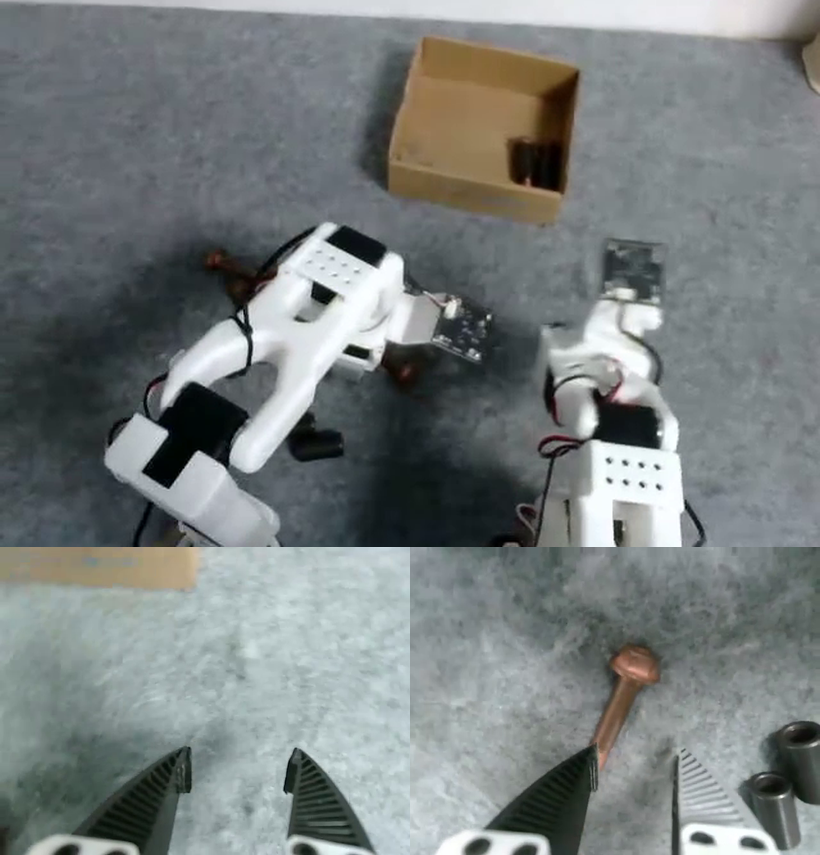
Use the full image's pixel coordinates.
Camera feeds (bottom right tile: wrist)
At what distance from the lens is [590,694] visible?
134 mm

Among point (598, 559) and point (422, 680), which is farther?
point (422, 680)

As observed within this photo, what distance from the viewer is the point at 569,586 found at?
0.379 ft

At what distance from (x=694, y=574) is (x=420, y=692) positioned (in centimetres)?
13.7

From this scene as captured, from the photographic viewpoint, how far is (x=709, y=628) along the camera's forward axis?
0.387ft

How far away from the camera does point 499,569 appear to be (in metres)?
0.115

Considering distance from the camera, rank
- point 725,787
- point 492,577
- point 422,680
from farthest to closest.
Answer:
point 422,680, point 492,577, point 725,787

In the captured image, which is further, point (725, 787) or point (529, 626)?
point (529, 626)

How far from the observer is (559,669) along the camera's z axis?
130mm

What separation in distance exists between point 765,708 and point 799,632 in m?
0.034

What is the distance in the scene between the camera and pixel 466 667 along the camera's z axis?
13.4 centimetres

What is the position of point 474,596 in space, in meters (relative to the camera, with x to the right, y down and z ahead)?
(-0.058, -0.043, 0.120)

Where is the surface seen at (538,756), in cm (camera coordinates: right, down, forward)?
(-4.0, 2.9, 15.1)

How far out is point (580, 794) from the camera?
0.104 m

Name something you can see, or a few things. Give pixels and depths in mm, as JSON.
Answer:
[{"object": "bolt", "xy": [624, 697], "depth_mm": 125}]

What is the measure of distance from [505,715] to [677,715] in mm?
84

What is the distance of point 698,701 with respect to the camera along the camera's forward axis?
0.131 m

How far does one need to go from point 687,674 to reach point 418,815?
0.183 meters
